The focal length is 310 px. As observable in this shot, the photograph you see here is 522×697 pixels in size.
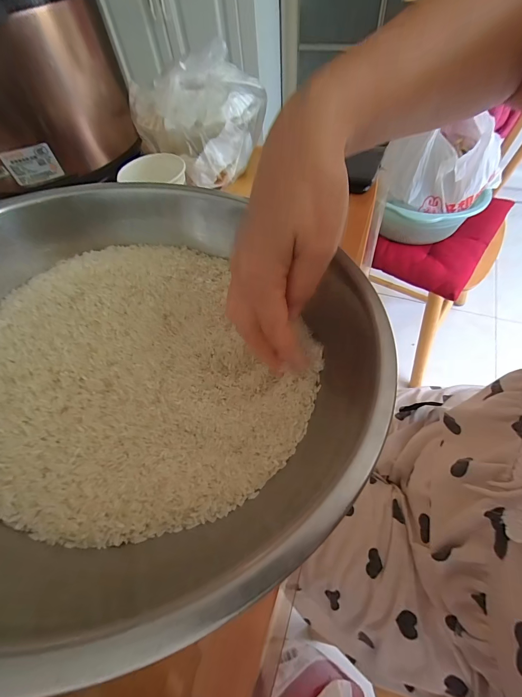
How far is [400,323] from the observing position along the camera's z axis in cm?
122.5

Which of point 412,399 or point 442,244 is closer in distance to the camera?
point 412,399

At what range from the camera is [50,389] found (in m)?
0.206

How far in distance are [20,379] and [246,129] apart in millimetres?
390

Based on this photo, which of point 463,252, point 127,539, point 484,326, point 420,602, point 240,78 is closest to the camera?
point 127,539

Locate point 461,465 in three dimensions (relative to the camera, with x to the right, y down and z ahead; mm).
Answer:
(177, 103, 275)

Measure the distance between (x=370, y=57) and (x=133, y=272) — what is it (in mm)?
206

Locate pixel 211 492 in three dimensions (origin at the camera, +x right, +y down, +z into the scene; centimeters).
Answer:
(-3.2, 9.2, 19.8)

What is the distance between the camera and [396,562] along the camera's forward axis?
0.307 meters

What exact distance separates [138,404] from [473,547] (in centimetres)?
28.1

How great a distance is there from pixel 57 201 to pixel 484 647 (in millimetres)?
449

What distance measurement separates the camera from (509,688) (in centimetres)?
19.2

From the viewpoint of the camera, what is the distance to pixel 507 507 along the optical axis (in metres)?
0.225

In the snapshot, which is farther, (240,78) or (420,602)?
(240,78)

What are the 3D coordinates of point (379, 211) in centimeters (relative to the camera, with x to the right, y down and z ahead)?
(15.4, -17.7, 40.3)

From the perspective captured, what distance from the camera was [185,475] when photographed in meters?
0.206

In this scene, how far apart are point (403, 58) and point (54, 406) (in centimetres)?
30.0

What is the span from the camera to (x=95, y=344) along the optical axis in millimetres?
227

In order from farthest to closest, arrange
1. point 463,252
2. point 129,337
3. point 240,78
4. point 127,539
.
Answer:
point 463,252 → point 240,78 → point 129,337 → point 127,539

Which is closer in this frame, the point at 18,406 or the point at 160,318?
the point at 18,406

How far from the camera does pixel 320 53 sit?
160.3 centimetres

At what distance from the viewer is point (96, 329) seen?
0.757 ft

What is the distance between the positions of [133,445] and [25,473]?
0.060 meters
